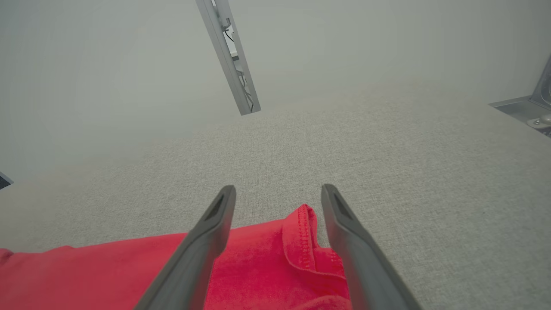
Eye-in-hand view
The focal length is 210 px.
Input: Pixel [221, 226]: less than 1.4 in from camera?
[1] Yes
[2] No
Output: [2] No
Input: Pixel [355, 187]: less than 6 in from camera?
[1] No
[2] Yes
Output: [1] No
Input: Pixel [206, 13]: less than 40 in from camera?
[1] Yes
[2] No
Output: [1] Yes
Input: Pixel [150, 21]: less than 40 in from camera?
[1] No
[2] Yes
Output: [2] Yes
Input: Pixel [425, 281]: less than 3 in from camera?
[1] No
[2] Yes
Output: [1] No
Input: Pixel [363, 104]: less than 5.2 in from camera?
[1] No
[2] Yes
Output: [1] No
